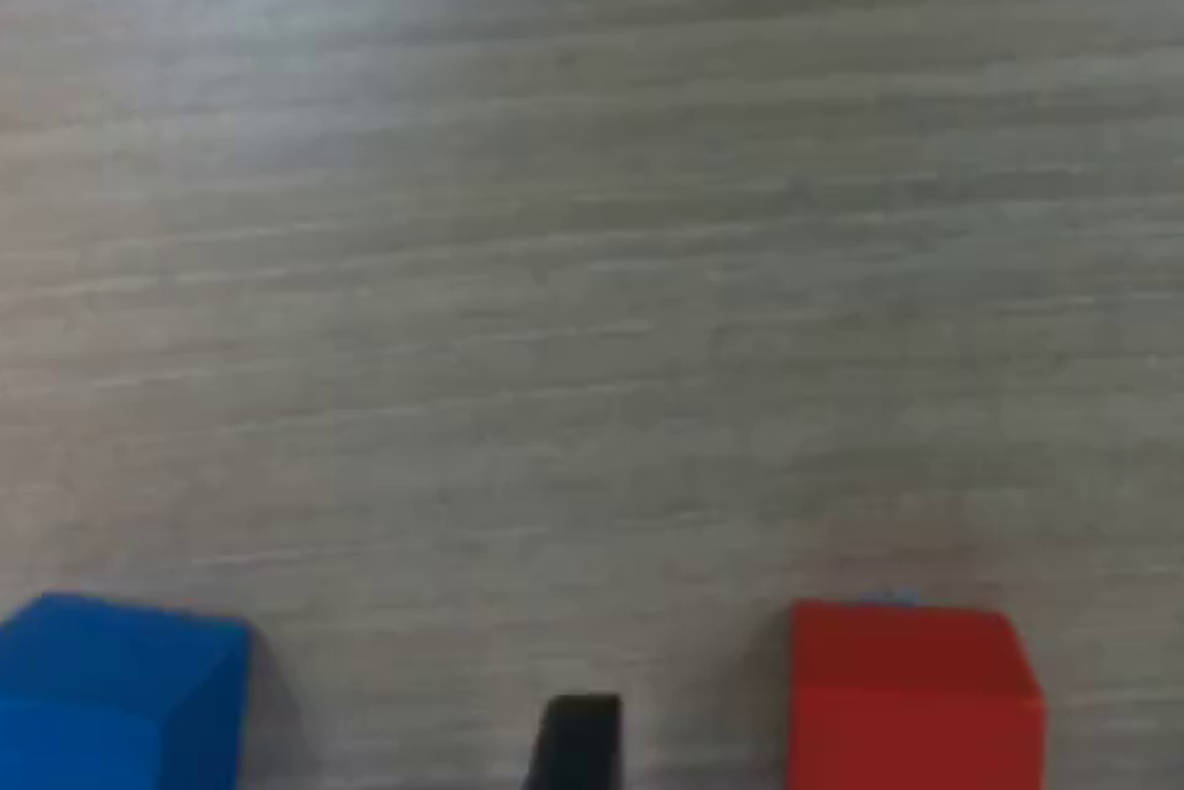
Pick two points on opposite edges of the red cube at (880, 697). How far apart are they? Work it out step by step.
True size ≈ 2.5 cm
Opposite edges: (792, 697), (1041, 697)
Size in pixels = 1041 − 792 = 249 px
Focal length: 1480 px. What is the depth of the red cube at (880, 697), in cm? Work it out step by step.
Depth = focal length × true size / size in pixels = 1480 × 2.5 / 249 = 14.9 cm
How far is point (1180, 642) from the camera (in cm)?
17.4
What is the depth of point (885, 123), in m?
0.171
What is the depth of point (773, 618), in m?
0.176
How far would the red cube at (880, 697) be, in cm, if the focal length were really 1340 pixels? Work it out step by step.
Depth = focal length × true size / size in pixels = 1340 × 2.5 / 249 = 13.5 cm
